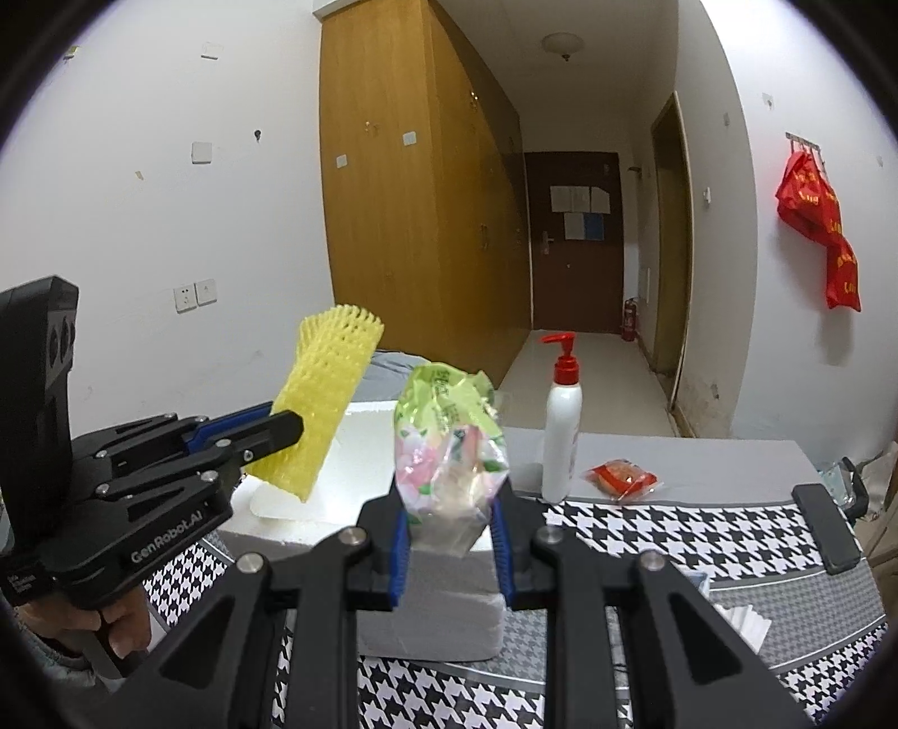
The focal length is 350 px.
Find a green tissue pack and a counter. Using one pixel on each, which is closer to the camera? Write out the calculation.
Green tissue pack: at (449, 448), depth ≈ 10.4 cm
Counter: at (701, 538), depth ≈ 28.0 cm
Depths: 10.4 < 28.0
Answer: green tissue pack
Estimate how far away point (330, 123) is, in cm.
124.0
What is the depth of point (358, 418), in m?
0.306
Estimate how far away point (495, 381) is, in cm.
239.9
